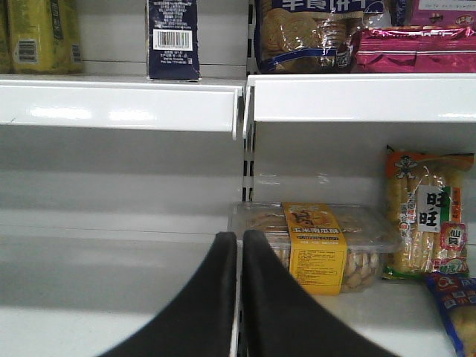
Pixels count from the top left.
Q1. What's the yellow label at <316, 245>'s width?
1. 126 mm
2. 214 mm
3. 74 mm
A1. 3

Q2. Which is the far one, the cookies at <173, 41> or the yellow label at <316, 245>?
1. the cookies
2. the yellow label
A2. 2

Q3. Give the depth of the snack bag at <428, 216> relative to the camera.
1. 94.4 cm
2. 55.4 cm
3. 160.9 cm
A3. 2

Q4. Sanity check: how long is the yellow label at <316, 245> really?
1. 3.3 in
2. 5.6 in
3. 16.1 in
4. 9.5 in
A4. 2

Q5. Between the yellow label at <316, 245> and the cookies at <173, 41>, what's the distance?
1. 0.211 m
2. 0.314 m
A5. 2

